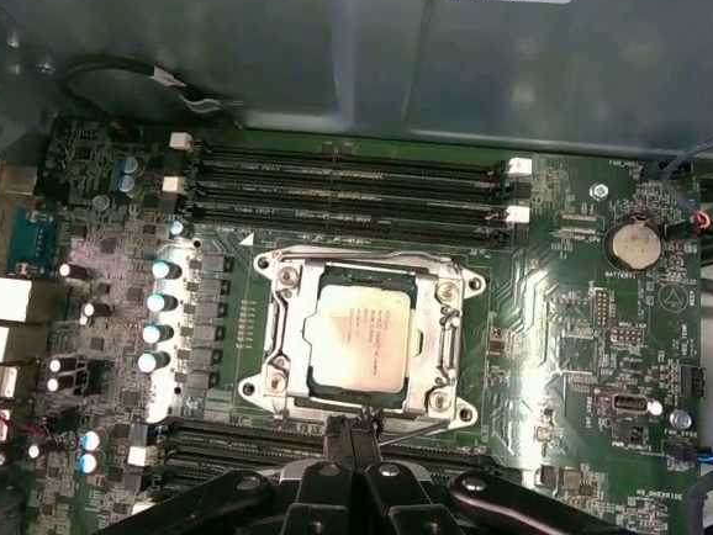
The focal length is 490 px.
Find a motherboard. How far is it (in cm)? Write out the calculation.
Pixel: (268, 282)
Endpoints: (51, 327), (698, 325)
Size in the image = √((698 − 51)² + (327 − 325)²) = 647 px
True size ≈ 29.2 cm
Distance from the camera = focal length × true size / size in the image = 490 × 29.2 / 647 = 22.1 cm
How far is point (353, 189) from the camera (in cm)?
22.6
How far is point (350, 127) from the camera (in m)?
0.23
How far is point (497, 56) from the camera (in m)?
0.15
